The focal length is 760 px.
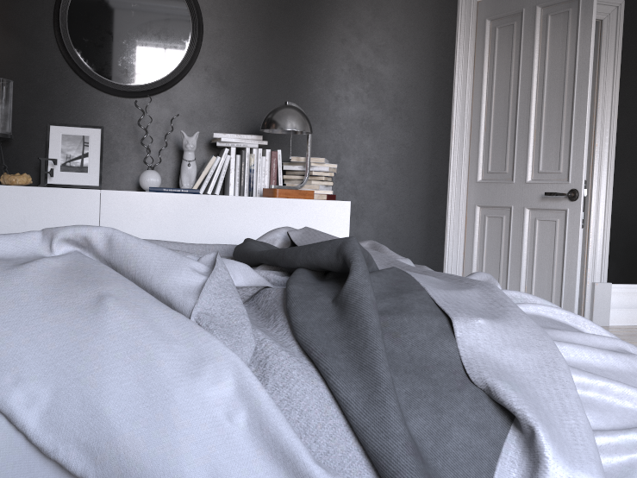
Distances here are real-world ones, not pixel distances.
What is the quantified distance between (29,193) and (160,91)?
1168 mm

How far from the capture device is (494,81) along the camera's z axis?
5.39 meters

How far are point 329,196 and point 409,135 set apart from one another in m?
0.91

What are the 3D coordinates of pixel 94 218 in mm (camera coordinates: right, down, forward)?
(-1256, -114, 4324)

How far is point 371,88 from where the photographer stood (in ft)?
17.6

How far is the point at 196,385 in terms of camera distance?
4.19 feet

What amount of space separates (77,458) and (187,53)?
13.5 ft

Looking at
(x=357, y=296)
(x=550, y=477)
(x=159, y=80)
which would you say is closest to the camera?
(x=550, y=477)

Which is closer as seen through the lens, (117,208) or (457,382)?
(457,382)

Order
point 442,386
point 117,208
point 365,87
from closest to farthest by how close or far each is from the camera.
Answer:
1. point 442,386
2. point 117,208
3. point 365,87

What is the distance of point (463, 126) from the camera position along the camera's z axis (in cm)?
556

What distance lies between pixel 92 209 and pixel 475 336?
329 cm

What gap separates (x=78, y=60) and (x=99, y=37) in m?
0.20

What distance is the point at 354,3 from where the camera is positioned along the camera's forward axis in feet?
17.4

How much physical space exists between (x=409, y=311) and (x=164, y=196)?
122 inches

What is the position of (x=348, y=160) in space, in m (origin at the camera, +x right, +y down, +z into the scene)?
(0.21, -0.55, 5.36)

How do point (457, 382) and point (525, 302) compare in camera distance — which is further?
point (525, 302)

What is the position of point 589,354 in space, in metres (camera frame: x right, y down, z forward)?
(0.55, 0.23, 1.54)

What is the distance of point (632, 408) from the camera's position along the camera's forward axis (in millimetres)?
1432

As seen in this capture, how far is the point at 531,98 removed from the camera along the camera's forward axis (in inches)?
199

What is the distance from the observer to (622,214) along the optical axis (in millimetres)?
5962

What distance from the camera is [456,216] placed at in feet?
18.3

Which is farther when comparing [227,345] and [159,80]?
[159,80]
